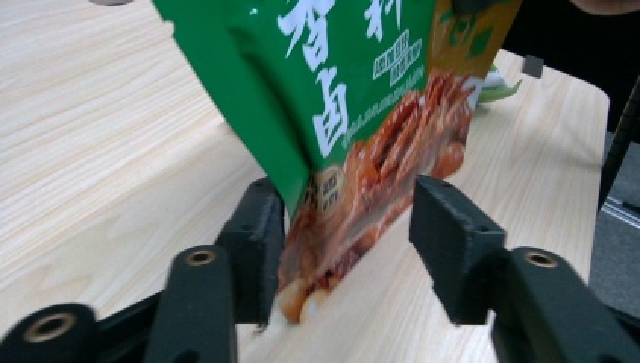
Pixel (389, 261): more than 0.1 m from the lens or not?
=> yes
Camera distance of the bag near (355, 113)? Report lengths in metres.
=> The bag near (355, 113) lies at roughly 0.121 m from the camera.
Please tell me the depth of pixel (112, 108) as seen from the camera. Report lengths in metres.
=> In this image, the depth of pixel (112, 108) is roughly 0.255 m.
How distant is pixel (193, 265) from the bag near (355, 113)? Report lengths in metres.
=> As the crow flies, the bag near (355, 113) to pixel (193, 265) is 0.079 m.
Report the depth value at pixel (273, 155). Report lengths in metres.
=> Pixel (273, 155) has a depth from the camera of 0.097 m.
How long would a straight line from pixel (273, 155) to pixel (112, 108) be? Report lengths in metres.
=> Pixel (273, 155) and pixel (112, 108) are 0.222 m apart.
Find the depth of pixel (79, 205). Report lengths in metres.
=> The distance from the camera to pixel (79, 205) is 0.199 m.
